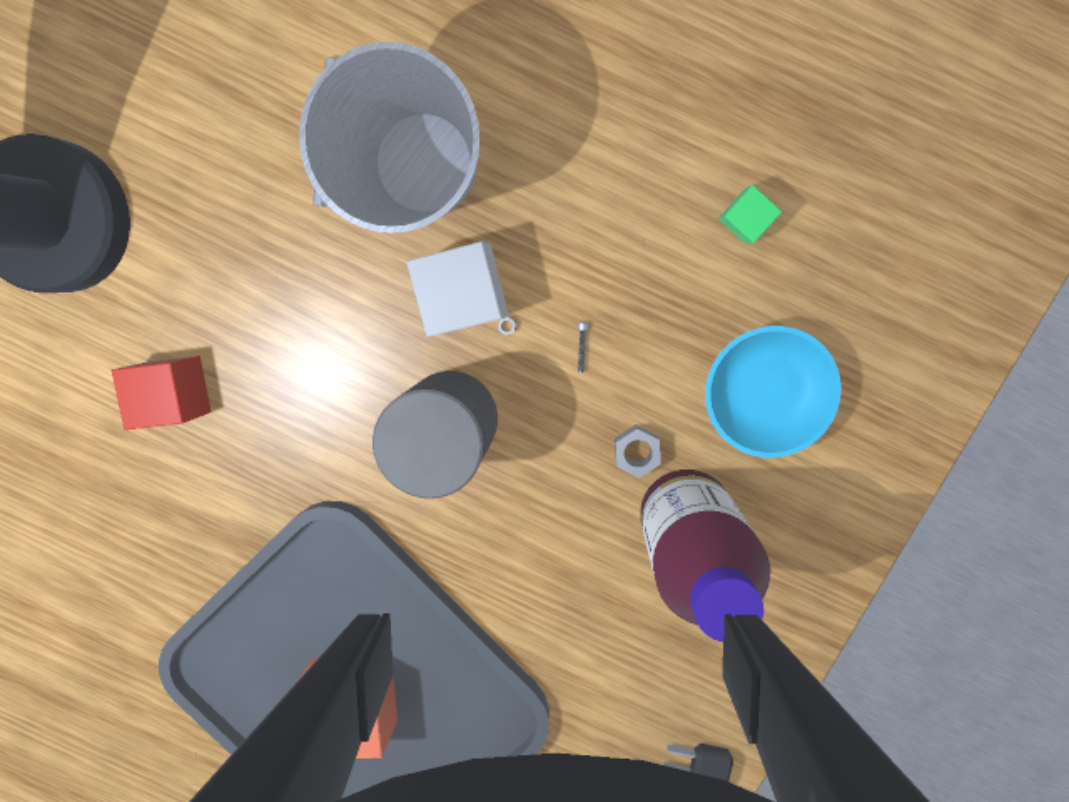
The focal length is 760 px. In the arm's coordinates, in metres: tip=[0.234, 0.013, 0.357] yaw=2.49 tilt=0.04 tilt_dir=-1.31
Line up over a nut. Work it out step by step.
Nut: at (643, 465)
Going straight down, the gripper lands at: (570, 406)
Offset right in the image ≈ 0.043 m
Offset up in the image ≈ -0.034 m
Image right, in the arm's axes = (cos(yaw), sin(yaw)) = (cos(2.49), sin(2.49)) = (-0.795, 0.606)
Image up, in the arm's axes = (-sin(yaw), cos(yaw)) = (-0.606, -0.795)
Move = offset right × image right + offset up × image up = 0.043 × (-0.795, 0.606) + (-0.034) × (-0.606, -0.795) = (-0.014, 0.053) m
Target = tip + move = (0.234, 0.013) + (-0.014, 0.053) = (0.220, 0.066) m
Distance to move = √((-0.014)² + 0.053²) = 0.055 m
Lined up already (within 0.02 m)? 0.055 ≥ 0.02, so no
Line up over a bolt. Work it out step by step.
Bolt: at (582, 346)
Going straight down, the gripper lands at: (570, 406)
Offset right in the image ≈ 0.007 m
Offset up in the image ≈ 0.037 m
Image right, in the arm's axes = (cos(yaw), sin(yaw)) = (cos(2.49), sin(2.49)) = (-0.795, 0.606)
Image up, in the arm's axes = (-sin(yaw), cos(yaw)) = (-0.606, -0.795)
Move = offset right × image right + offset up × image up = 0.007 × (-0.795, 0.606) + 0.037 × (-0.606, -0.795) = (-0.028, -0.025) m
Target = tip + move = (0.234, 0.013) + (-0.028, -0.025) = (0.206, -0.012) m
Distance to move = √((-0.028)² + (-0.025)²) = 0.038 m
Lined up already (within 0.02 m)? 0.038 ≥ 0.02, so no
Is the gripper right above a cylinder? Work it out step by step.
Cylinder: at (435, 435)
Going straight down, the gripper lands at: (570, 406)
Offset right in the image ≈ -0.068 m
Offset up in the image ≈ -0.002 m
Image right, in the arm's axes = (cos(yaw), sin(yaw)) = (cos(2.49), sin(2.49)) = (-0.795, 0.606)
Image up, in the arm's axes = (-sin(yaw), cos(yaw)) = (-0.606, -0.795)
Move = offset right × image right + offset up × image up = -0.068 × (-0.795, 0.606) + (-0.002) × (-0.606, -0.795) = (0.055, -0.040) m
Target = tip + move = (0.234, 0.013) + (0.055, -0.040) = (0.289, -0.027) m
Distance to move = √(0.055² + (-0.040)²) = 0.068 m
Lined up (within 0.02 m)? 0.068 ≥ 0.02, so no
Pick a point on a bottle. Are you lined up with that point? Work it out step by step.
Bottle: at (702, 550)
Going straight down, the gripper lands at: (570, 406)
Offset right in the image ≈ 0.063 m
Offset up in the image ≈ -0.049 m
Image right, in the arm's axes = (cos(yaw), sin(yaw)) = (cos(2.49), sin(2.49)) = (-0.795, 0.606)
Image up, in the arm's axes = (-sin(yaw), cos(yaw)) = (-0.606, -0.795)
Move = offset right × image right + offset up × image up = 0.063 × (-0.795, 0.606) + (-0.049) × (-0.606, -0.795) = (-0.020, 0.077) m
Target = tip + move = (0.234, 0.013) + (-0.020, 0.077) = (0.214, 0.090) m
Distance to move = √((-0.020)² + 0.077²) = 0.080 m
Lined up (within 0.02 m)? 0.080 ≥ 0.02, so no
